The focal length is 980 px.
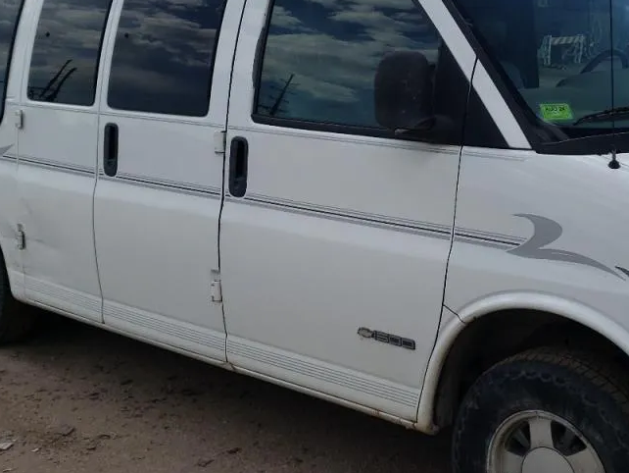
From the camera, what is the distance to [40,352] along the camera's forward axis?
239 inches

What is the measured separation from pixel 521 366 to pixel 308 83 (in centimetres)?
143

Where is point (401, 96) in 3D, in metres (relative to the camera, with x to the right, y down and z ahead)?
(0.29, -0.47, 3.31)

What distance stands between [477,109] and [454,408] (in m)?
1.15

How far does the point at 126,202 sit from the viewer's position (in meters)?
4.70

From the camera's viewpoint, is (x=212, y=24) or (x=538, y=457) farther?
(x=212, y=24)

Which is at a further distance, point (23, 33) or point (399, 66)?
point (23, 33)

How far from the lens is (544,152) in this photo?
10.5 feet

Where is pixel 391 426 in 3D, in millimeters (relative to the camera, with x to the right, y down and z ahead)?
(382, 933, 4858)

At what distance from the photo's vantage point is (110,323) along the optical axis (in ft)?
16.4

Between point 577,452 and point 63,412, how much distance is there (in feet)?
9.49

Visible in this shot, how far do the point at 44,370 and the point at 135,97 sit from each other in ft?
6.32

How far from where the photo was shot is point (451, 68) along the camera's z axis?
3435 millimetres

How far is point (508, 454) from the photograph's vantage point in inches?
136

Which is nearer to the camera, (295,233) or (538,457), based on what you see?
(538,457)

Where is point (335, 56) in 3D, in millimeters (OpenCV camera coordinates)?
(85, -709, 3875)

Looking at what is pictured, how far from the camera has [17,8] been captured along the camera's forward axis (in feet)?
18.1

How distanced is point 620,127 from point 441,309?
90cm

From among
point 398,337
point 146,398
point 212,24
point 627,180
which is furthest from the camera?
point 146,398

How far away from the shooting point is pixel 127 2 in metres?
4.80

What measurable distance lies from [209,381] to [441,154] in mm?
2564

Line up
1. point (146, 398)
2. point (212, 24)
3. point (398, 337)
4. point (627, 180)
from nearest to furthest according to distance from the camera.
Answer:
point (627, 180) → point (398, 337) → point (212, 24) → point (146, 398)

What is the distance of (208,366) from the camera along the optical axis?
5749 millimetres
